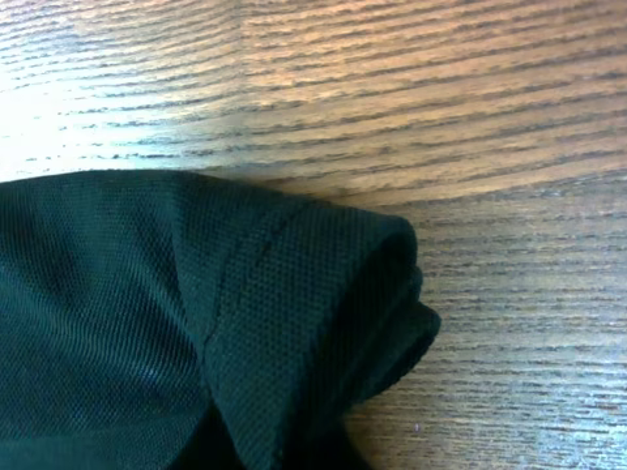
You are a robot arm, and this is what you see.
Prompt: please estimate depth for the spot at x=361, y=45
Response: 9.1 cm

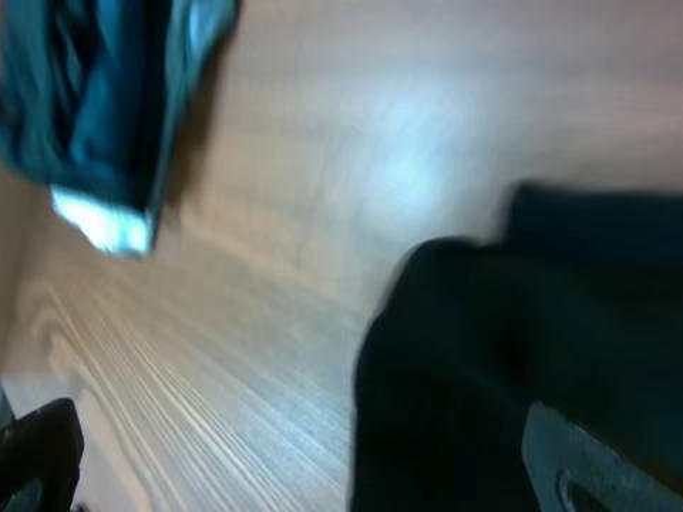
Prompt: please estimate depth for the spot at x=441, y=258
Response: 23.5 cm

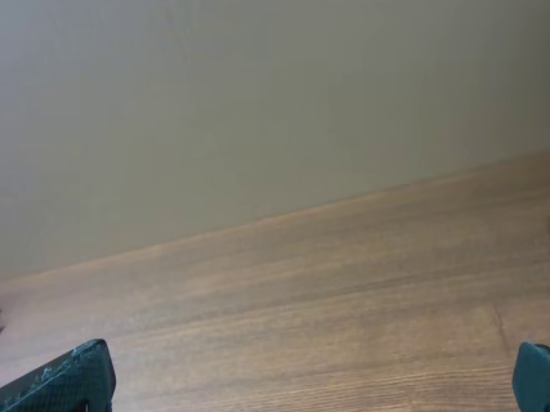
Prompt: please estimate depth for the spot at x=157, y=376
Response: 41.0 cm

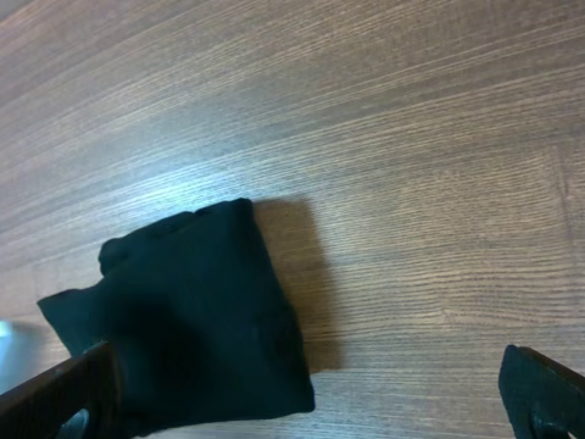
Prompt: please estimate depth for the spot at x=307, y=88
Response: 29.1 cm

